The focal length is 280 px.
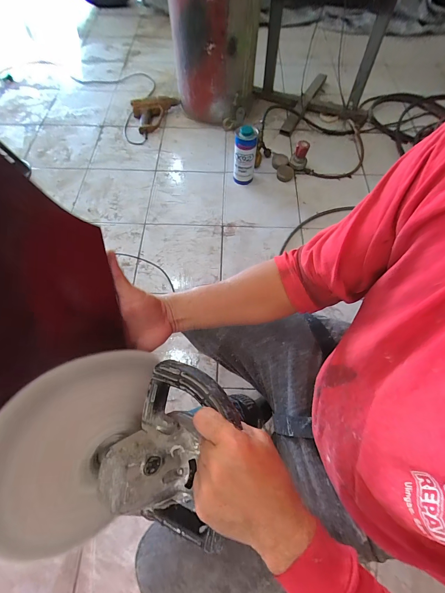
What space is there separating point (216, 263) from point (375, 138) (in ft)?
3.443

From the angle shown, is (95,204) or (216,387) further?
(95,204)

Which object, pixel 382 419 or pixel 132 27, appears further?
pixel 132 27

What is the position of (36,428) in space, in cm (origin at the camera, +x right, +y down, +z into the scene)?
(-18.7, 13.3, 28.1)

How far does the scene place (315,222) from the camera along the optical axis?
42.14 inches

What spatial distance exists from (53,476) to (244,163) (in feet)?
3.579

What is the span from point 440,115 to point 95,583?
7.142ft

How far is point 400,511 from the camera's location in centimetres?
27.6

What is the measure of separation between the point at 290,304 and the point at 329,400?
0.482 ft

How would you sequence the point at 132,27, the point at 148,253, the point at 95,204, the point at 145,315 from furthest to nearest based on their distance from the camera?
the point at 132,27 > the point at 95,204 > the point at 148,253 > the point at 145,315

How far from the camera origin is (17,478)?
0.896ft

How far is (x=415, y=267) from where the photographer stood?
10.24 inches

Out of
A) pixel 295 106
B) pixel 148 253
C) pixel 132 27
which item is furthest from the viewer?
pixel 132 27

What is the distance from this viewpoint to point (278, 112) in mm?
1392

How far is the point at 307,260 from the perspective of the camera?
0.387m

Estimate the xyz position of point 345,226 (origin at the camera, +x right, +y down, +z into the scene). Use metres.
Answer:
(0.149, -0.085, 0.339)

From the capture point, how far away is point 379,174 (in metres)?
1.188

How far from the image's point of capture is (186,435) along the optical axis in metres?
0.348

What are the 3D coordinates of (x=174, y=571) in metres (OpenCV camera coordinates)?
(-0.070, 0.406, 0.412)

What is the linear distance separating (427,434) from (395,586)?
0.674 m

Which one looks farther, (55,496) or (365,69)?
(365,69)

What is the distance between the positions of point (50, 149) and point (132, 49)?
854 millimetres

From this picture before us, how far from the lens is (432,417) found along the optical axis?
0.242 meters
